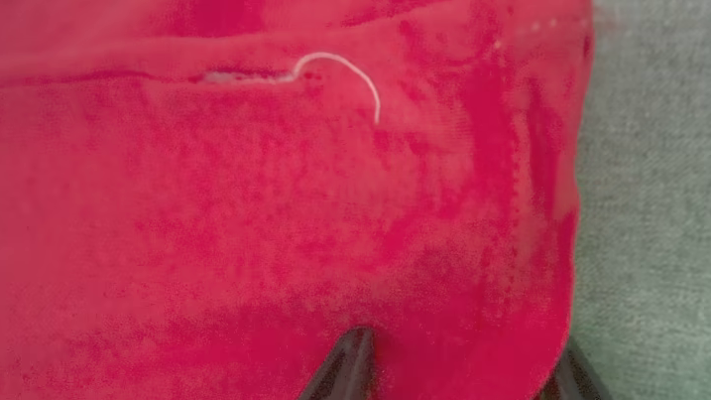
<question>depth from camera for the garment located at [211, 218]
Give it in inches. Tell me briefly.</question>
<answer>Around 4.6 in.</answer>
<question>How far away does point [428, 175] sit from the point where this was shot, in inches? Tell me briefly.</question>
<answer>It's roughly 3.8 in from the lens.</answer>
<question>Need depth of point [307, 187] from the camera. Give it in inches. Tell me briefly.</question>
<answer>The depth is 4.3 in.</answer>
